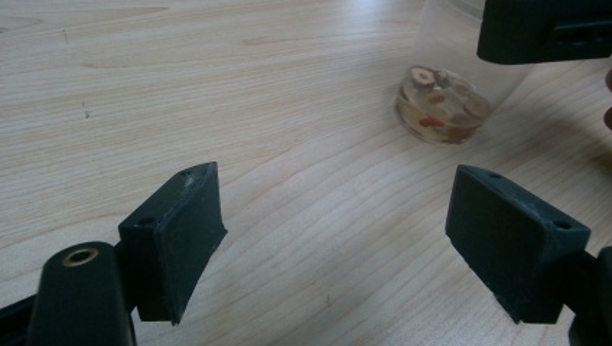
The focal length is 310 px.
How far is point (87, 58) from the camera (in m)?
0.17
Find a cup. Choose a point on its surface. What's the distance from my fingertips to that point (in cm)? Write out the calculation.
Where the fingertips would meet: pixel (332, 194), depth: about 11.4 cm
Cup: pixel (455, 88), depth: about 15.9 cm
Ahead = object depth - fingertip depth = 15.9 - 11.4 = 4.5 cm
Right of the fingertips: about 6.6 cm
Down from the fingertips: about -5.1 cm
Straight-line distance = sqrt(ahead^2 + right^2 + down^2) = sqrt(4.5^2 + 6.6^2 + (-5.1)^2) = 9.5 cm
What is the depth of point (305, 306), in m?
0.12
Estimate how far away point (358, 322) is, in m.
0.12
